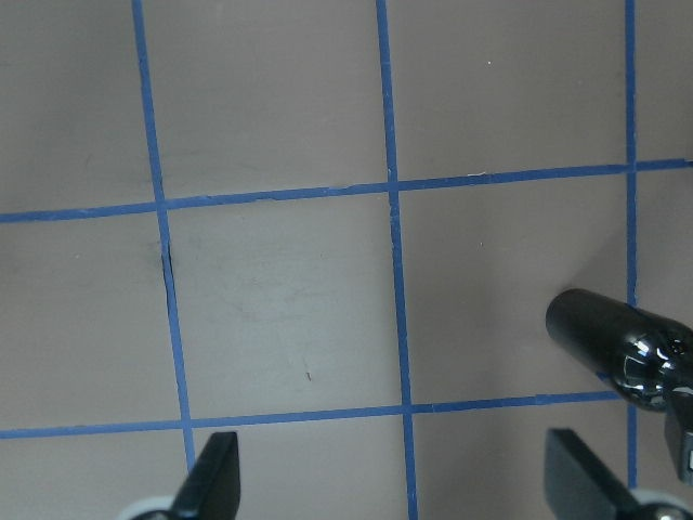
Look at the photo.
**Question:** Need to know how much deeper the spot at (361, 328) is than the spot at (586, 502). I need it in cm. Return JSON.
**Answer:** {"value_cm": 41.3}

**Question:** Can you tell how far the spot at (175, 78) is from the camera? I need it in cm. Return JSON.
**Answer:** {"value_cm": 50.3}

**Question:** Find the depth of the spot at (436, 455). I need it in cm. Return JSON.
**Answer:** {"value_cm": 54.8}

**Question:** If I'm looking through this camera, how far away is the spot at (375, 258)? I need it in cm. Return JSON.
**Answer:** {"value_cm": 52.3}

